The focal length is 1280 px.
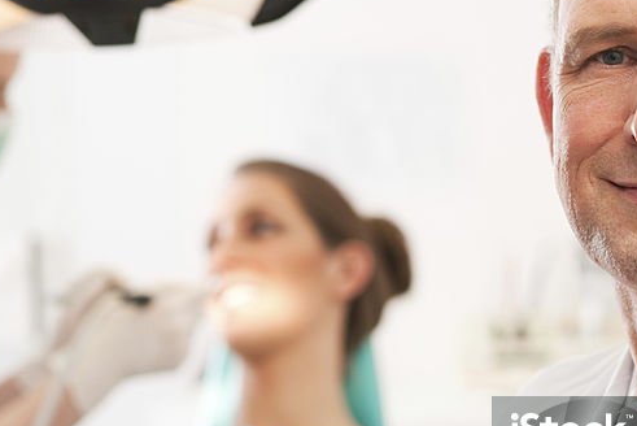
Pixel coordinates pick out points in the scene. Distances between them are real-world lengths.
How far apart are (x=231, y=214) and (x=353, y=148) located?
0.90 meters

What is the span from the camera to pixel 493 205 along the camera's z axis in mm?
2873

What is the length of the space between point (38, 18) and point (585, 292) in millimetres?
1517

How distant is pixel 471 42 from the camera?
2.86 m

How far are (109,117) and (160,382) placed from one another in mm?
647

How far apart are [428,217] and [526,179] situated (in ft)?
0.81

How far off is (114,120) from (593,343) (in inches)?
49.9

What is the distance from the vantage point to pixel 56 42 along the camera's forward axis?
143 centimetres

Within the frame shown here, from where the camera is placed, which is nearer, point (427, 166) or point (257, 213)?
point (257, 213)

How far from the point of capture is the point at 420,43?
9.56 feet

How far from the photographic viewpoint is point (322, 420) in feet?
7.00

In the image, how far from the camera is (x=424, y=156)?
2.95 meters

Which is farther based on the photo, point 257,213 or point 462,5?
point 462,5

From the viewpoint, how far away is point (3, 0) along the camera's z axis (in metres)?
1.36

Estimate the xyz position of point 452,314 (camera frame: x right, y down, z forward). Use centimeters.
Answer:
(30, 23, 290)

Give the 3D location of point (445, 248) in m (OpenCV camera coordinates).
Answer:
(0.29, 0.08, 2.92)

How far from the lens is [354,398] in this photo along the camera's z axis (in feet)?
7.29

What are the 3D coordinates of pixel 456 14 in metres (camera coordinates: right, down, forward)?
(0.30, -0.44, 2.86)

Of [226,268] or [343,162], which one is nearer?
[226,268]

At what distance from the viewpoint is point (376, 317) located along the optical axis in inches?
88.1

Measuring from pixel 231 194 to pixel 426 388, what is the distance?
893mm
